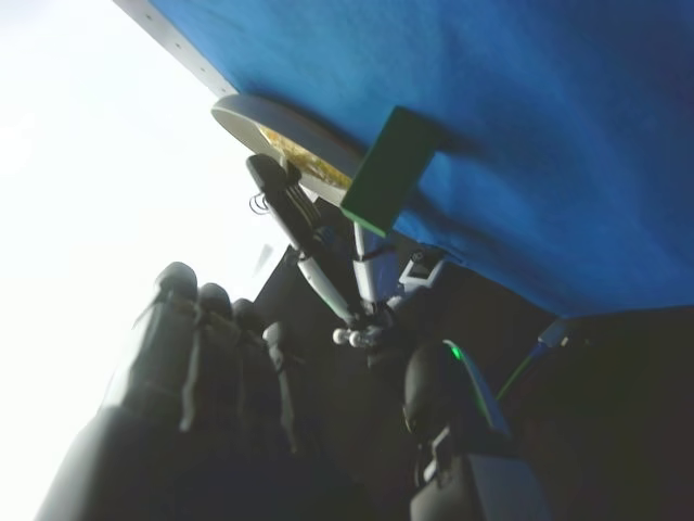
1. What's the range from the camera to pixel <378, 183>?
0.164 m
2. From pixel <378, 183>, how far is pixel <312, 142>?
0.088 m
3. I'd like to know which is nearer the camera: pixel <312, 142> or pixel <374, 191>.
Pixel <374, 191>
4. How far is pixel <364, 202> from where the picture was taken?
0.165 m
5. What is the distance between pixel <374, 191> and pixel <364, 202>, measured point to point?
0.006 m
